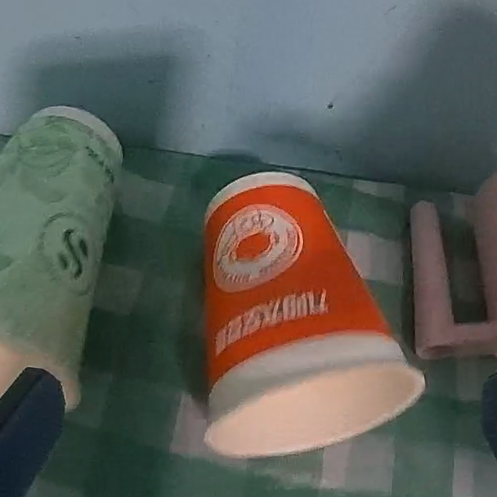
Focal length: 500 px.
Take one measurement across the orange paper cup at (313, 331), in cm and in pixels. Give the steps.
Real size: about 12.5 cm
Edge pixels: (310, 184), (316, 449)
Size in the image = sqrt((316 - 310)^2 + (449 - 184)^2) = 265 px
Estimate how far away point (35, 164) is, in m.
0.202
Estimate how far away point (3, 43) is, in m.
0.243
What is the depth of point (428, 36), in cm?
23.4
